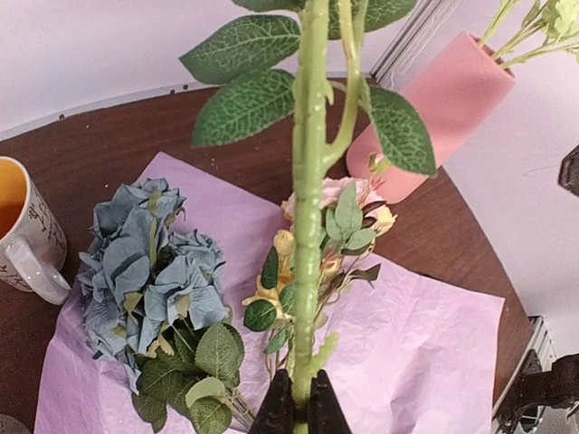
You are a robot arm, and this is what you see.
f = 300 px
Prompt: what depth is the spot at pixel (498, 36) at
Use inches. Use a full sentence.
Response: The spot at pixel (498, 36) appears at a camera distance of 17.4 inches.

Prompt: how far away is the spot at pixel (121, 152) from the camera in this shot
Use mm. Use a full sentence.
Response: In camera coordinates, the spot at pixel (121, 152) has a depth of 341 millimeters.

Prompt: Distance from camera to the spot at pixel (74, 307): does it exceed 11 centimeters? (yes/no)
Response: yes

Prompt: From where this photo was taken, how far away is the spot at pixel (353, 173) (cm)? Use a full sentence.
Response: Measured from the camera, the spot at pixel (353, 173) is 45.4 centimeters away.

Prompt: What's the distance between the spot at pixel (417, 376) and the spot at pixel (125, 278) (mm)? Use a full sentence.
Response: The real-world distance between the spot at pixel (417, 376) and the spot at pixel (125, 278) is approximately 360 millimeters.

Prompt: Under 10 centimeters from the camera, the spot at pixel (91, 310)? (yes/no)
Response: no

